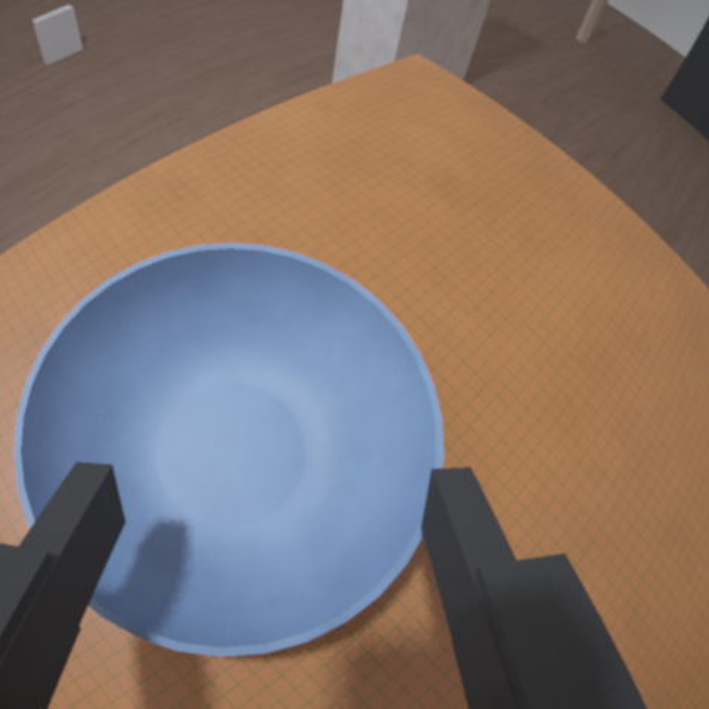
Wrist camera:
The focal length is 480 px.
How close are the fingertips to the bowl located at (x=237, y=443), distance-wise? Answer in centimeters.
6.5cm
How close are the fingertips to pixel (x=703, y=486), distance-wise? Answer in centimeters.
26.8cm
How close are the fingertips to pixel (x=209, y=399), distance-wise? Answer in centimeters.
8.0cm
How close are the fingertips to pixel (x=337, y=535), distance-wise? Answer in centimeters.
5.3cm
